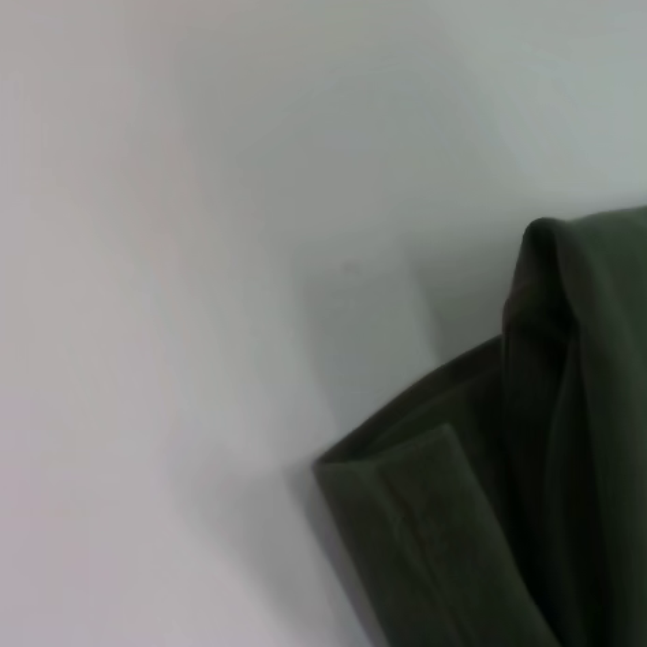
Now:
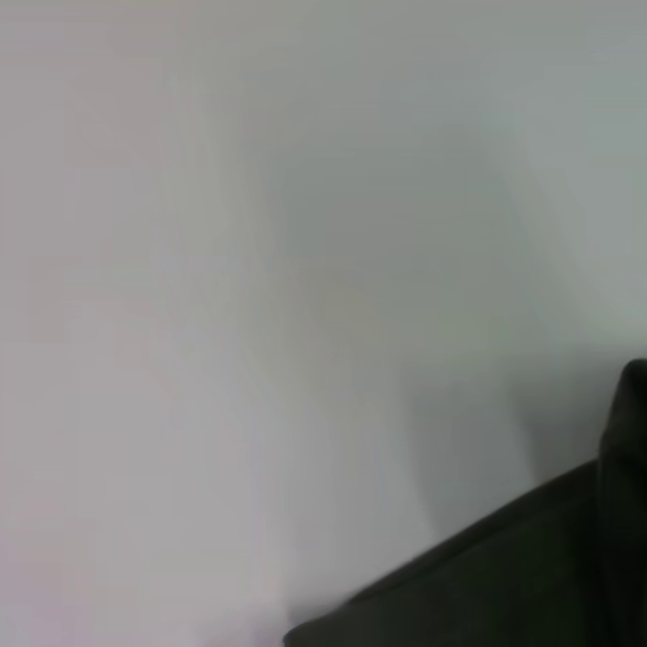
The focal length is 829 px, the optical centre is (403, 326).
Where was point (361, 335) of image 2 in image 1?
[236, 212]
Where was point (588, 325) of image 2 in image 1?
[496, 191]
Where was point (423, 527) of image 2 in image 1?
[314, 417]
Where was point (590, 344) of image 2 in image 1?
[498, 212]
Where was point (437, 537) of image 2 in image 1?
[329, 426]
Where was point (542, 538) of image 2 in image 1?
[445, 420]
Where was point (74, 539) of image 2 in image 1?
out of view
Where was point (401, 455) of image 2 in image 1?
[287, 342]
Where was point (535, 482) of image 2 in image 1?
[438, 362]
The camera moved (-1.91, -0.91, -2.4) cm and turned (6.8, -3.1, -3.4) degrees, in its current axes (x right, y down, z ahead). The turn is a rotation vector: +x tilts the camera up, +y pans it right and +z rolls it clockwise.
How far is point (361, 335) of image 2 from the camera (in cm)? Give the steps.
Same point in image 1: (236, 212)
Lens distortion: small
With the camera's turn undone = (236, 212) rotated by (-6.8, 3.1, 3.4) degrees = (288, 303)
Parallax in x = 288 - 361 = -73 px
Pixels from centre = 288 - 403 = -115 px
Depth = (focal length × move right - pixels from centre × move ahead) / parallax = (829 × (-1.91) - (-115) × (-2.4)) / (-73) = (-1583.39 - 276) / (-73) = -1859.39 / (-73) = 25.5 cm
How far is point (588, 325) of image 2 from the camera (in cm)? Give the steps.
Same point in image 1: (496, 191)
Lens distortion: small
With the camera's turn undone = (496, 191) rotated by (-6.8, 3.1, 3.4) degrees = (545, 297)
Parallax in x = 545 - 588 = -43 px
Pixels from centre = 545 - 403 = 142 px
Depth = (focal length × move right - pixels from centre × move ahead) / parallax = (829 × (-1.91) - 142 × (-2.4)) / (-43) = (-1583.39 - (-340.8)) / (-43) = -1242.59 / (-43) = 28.9 cm
